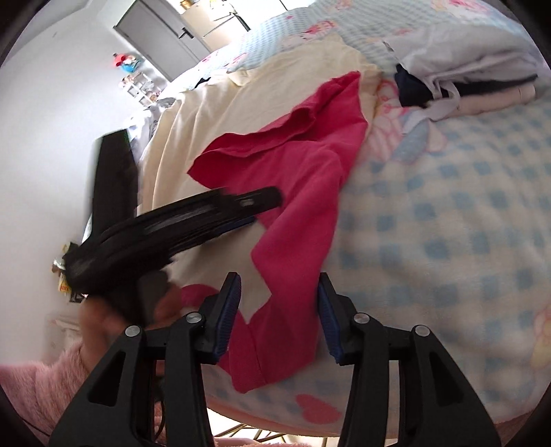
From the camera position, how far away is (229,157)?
211mm

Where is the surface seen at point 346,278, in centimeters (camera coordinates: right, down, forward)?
(5.1, 3.7, 14.1)

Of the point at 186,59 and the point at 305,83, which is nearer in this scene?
the point at 305,83

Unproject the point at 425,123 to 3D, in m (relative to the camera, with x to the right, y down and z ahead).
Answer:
(0.153, -0.103, 0.156)

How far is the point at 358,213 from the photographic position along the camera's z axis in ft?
0.518

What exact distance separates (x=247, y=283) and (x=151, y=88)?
10.189 feet

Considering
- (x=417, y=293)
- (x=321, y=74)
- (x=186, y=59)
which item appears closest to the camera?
(x=417, y=293)

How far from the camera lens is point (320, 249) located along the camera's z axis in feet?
0.421

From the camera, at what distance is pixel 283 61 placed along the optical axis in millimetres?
416

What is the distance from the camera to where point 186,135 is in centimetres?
35.7

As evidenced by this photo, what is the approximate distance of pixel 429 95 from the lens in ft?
0.497

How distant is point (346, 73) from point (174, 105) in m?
0.427

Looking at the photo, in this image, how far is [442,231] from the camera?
0.365ft

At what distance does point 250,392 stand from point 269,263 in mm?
118

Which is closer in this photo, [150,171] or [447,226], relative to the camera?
[447,226]

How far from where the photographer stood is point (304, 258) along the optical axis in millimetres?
126

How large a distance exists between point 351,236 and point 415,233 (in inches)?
1.92
